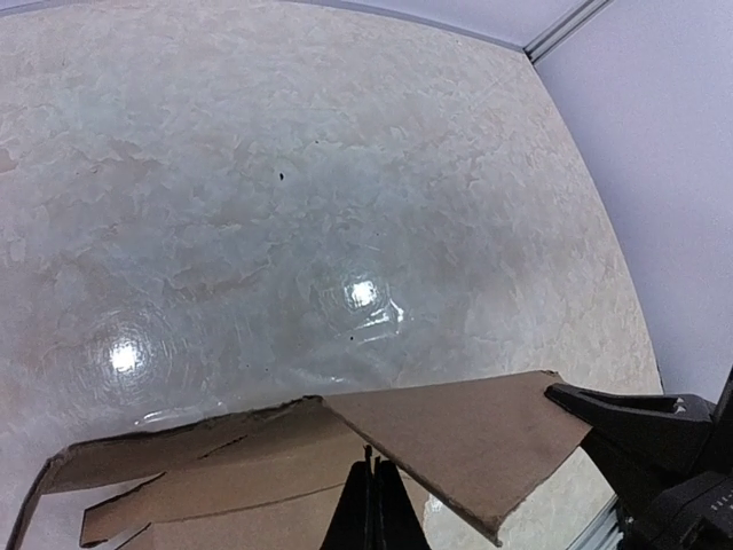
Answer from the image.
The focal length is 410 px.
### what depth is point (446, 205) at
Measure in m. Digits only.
0.403

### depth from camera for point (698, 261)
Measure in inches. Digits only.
20.3

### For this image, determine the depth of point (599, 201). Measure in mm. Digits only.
589

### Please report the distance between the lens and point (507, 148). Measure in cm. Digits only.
49.4

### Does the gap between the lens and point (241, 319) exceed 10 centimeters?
yes

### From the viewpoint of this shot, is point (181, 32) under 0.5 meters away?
yes

